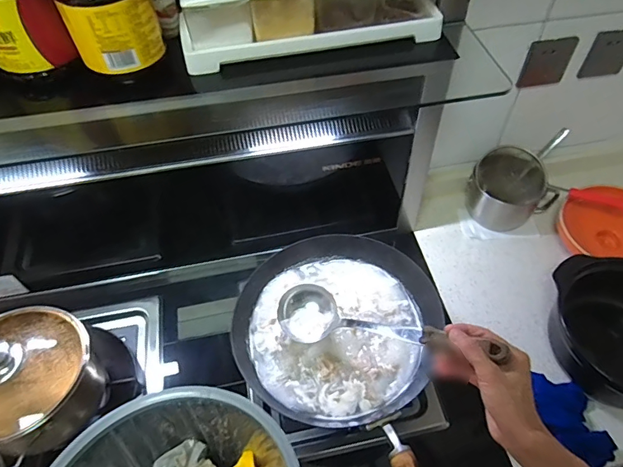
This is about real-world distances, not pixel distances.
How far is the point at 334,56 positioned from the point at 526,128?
20.15 inches

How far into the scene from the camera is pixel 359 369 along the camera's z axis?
66.9cm

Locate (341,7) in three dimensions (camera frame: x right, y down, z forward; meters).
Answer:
(0.035, -0.256, 0.504)

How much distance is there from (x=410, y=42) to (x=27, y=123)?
484mm

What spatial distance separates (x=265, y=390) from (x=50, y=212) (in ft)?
1.86

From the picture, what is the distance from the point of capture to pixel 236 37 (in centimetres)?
50.4

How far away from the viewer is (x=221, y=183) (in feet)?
3.09

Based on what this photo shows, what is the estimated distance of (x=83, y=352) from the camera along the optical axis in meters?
0.65

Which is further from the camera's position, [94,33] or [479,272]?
[479,272]

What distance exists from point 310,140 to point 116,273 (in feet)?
1.61

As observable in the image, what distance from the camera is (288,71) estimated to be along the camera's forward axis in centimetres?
54.4

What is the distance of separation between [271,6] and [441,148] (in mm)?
594

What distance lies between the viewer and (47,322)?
0.66 m

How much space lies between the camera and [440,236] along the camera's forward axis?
0.91m

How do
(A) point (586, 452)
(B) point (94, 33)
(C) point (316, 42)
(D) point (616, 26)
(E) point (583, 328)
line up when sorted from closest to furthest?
(B) point (94, 33)
(C) point (316, 42)
(A) point (586, 452)
(D) point (616, 26)
(E) point (583, 328)

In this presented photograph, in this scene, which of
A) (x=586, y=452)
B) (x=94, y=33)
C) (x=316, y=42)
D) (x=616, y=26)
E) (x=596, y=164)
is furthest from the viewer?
(x=596, y=164)

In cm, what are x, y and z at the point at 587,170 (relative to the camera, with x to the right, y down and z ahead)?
(63.5, -14.5, 99.1)

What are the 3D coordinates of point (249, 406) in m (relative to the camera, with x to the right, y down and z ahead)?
(-0.065, 0.185, 0.474)

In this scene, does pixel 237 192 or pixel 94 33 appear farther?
pixel 237 192

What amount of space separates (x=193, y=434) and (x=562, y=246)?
755mm

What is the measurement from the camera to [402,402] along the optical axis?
2.051ft

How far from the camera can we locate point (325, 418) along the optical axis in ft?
2.06

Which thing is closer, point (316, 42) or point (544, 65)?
point (316, 42)
